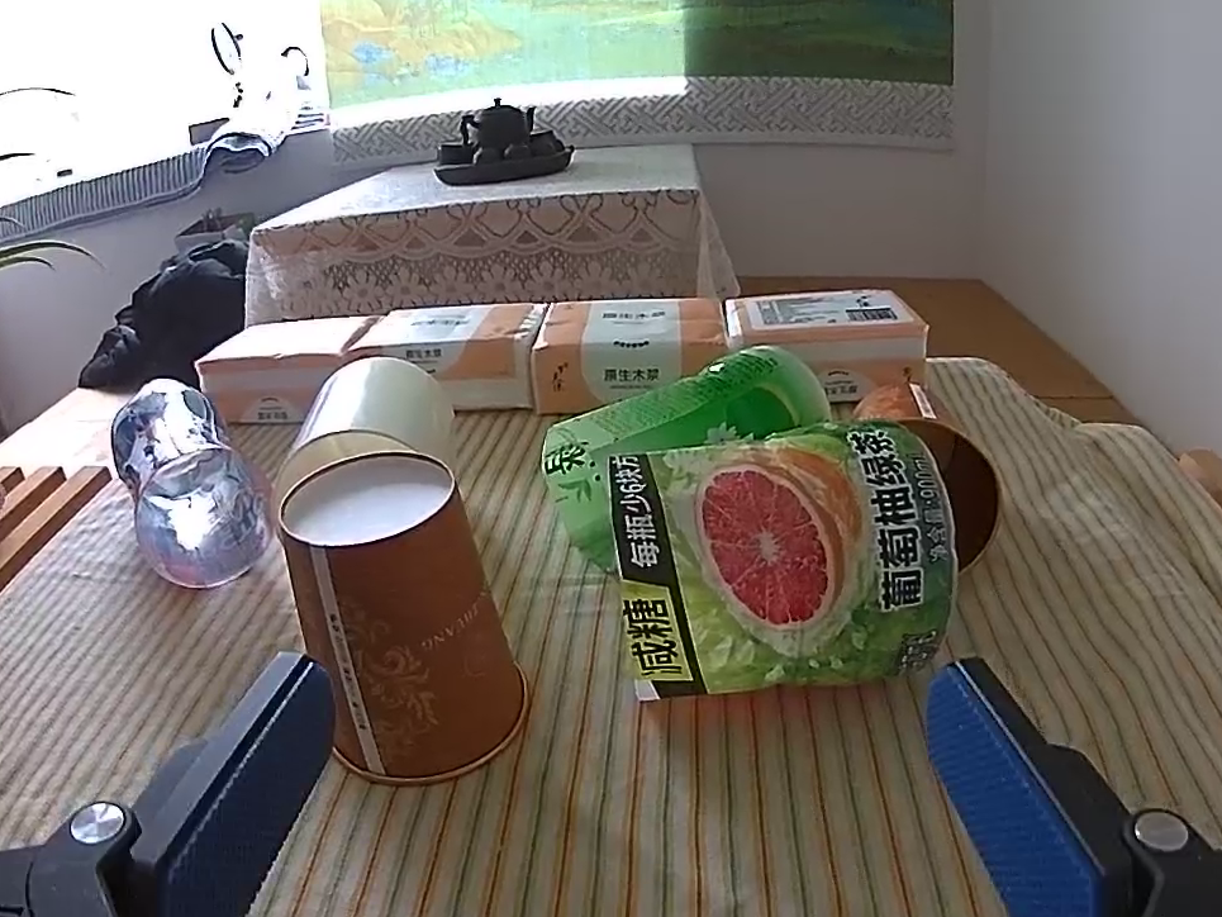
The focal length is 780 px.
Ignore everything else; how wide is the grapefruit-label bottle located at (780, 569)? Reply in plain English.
Roughly 9.4 cm.
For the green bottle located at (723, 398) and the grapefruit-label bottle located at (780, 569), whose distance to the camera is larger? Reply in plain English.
Looks like the green bottle.
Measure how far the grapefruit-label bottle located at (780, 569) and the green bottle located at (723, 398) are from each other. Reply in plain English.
~12.5 cm
